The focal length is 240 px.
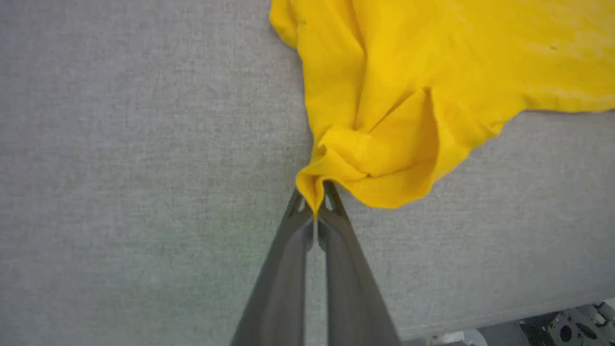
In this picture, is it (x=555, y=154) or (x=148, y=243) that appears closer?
(x=148, y=243)

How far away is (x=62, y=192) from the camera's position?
10.6 centimetres

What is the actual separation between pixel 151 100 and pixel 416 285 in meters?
0.169

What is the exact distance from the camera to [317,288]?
0.407ft

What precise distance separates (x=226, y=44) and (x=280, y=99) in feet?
0.129

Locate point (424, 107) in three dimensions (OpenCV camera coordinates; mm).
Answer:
(56, -27, 111)

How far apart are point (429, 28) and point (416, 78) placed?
28 millimetres

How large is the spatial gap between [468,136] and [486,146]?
0.070 ft

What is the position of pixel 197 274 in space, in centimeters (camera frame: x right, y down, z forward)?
(-5.4, 5.5, 11.5)

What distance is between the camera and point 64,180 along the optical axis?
106 millimetres

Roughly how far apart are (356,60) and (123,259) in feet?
0.483

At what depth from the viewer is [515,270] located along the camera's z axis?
0.441 feet

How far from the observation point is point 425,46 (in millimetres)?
116

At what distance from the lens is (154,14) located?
115mm

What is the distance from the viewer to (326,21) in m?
0.110

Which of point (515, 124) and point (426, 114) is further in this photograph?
point (515, 124)

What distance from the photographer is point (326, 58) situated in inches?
4.47

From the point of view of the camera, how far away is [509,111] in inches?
5.09

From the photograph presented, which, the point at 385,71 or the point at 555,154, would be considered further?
the point at 555,154

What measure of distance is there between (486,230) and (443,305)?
0.163 ft

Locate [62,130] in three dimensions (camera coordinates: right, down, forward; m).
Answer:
(-0.115, -0.016, 0.106)
